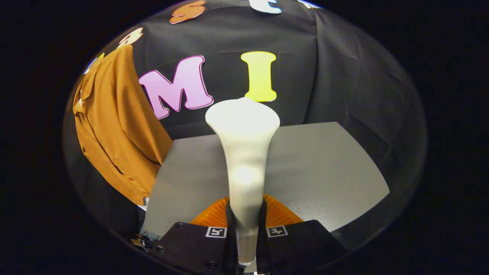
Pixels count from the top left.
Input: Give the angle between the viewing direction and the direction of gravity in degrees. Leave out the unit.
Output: 50
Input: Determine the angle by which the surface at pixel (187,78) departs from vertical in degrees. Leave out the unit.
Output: 0
